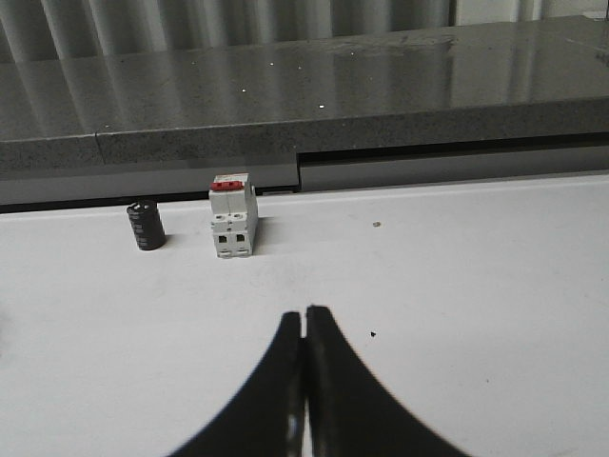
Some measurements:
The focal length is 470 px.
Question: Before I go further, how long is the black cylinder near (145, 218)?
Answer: Around 5.3 centimetres.

